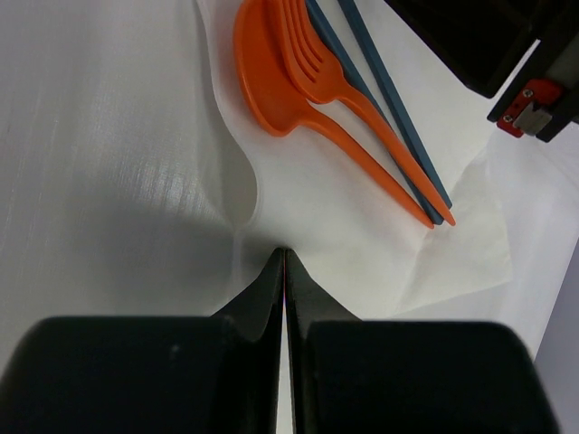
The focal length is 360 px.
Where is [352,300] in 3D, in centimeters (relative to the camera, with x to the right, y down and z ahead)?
(3.4, 4.5, 19.4)

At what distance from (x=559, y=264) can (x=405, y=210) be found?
39.9 cm

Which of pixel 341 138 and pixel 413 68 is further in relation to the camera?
pixel 413 68

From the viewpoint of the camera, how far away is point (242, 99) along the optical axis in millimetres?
127

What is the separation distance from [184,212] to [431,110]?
0.150m

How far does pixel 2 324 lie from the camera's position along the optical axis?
97 millimetres

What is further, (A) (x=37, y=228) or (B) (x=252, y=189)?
(B) (x=252, y=189)

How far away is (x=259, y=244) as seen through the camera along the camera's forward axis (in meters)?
0.146

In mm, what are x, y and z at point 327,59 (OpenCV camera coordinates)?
(15, -63, 139)

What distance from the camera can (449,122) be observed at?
0.695 feet

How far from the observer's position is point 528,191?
1.078 ft

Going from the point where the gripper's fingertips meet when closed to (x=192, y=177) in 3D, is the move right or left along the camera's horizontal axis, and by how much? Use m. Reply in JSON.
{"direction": "left", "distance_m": 0.030}

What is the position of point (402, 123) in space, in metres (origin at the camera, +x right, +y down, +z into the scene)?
(0.057, -0.049, 0.181)

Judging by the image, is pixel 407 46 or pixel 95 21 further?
pixel 407 46

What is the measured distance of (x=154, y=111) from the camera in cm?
10.9

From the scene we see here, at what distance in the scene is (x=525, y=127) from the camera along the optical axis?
0.093 metres

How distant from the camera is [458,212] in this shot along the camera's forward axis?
24.5 centimetres

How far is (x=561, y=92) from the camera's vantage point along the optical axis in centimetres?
8.2

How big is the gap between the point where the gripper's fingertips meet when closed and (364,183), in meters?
0.061

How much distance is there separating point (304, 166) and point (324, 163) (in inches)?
0.45

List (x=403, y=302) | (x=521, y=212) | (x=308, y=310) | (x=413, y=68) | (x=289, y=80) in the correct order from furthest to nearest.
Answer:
(x=521, y=212), (x=403, y=302), (x=413, y=68), (x=289, y=80), (x=308, y=310)

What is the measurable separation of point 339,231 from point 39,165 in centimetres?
12.3

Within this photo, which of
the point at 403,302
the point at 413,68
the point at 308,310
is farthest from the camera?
the point at 403,302

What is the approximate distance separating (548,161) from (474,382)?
15.66 inches

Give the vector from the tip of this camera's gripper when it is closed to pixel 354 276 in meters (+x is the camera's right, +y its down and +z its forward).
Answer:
(0.037, 0.012, 0.040)

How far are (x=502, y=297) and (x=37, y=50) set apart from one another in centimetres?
40.6

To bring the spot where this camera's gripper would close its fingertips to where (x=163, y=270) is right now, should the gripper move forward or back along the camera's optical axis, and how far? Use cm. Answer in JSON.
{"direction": "back", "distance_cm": 2.6}
